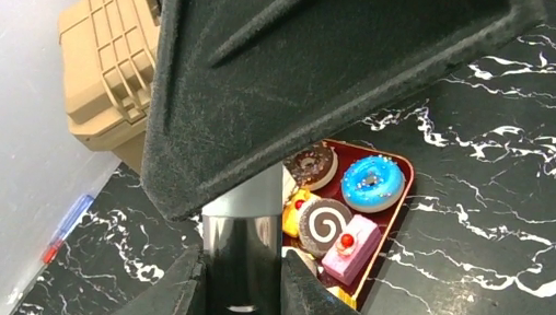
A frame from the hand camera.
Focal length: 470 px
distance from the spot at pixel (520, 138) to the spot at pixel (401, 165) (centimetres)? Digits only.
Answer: 12.8
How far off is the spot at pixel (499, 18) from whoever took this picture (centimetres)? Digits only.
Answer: 7.4
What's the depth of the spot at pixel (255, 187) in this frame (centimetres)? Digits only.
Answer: 12.3
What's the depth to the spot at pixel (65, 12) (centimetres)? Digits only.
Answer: 61.4
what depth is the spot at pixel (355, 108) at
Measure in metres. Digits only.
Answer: 0.085
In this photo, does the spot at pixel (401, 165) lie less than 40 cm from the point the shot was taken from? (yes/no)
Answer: No
